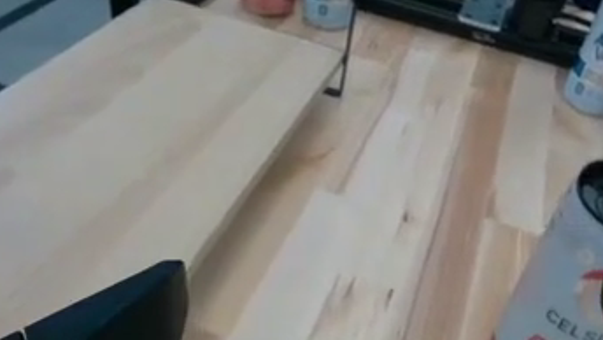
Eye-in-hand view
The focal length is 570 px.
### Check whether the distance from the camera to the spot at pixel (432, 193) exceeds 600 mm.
no

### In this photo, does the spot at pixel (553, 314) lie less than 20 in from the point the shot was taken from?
yes

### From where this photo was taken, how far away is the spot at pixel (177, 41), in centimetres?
approx. 50.2 cm

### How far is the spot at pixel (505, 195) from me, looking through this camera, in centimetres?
approx. 45.9 cm

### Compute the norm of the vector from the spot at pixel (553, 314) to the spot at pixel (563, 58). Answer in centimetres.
approx. 47.7 cm

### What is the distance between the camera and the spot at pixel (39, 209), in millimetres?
approx. 340 mm

